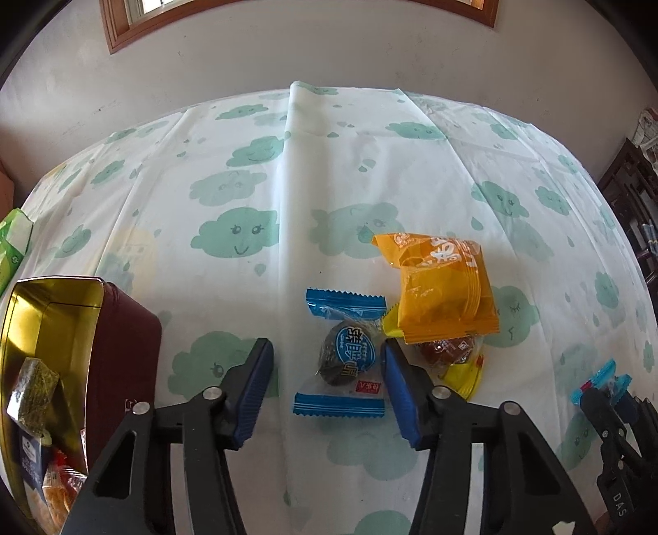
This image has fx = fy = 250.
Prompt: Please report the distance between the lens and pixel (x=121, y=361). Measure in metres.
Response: 0.086 metres.

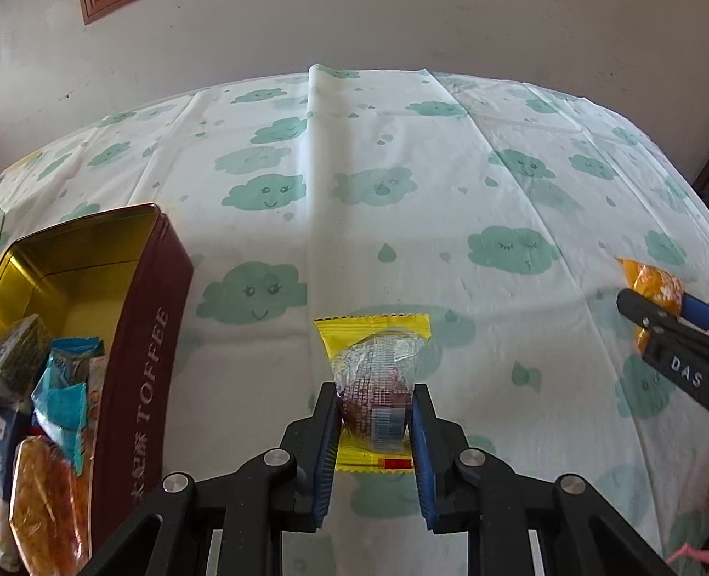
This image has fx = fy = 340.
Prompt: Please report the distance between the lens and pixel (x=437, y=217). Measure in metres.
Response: 0.224 metres.

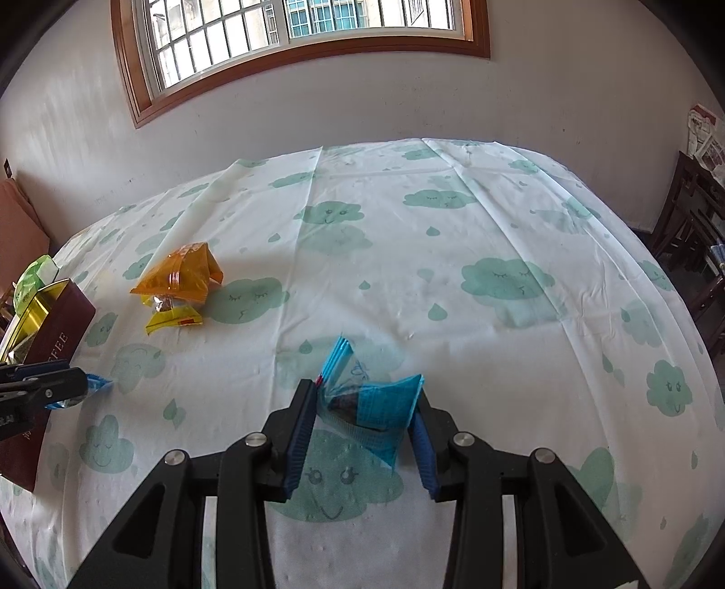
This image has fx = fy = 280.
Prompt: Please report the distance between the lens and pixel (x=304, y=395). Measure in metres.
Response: 0.099 metres.

